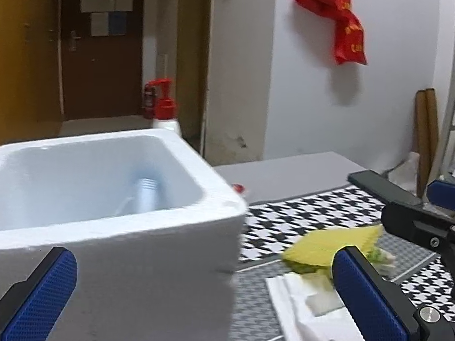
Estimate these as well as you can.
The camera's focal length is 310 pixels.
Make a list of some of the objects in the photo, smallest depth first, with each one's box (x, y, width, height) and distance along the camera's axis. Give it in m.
- yellow cloth: [282, 225, 101, 45], 0.337 m
- red plastic bag: [333, 12, 34, 53], 1.408 m

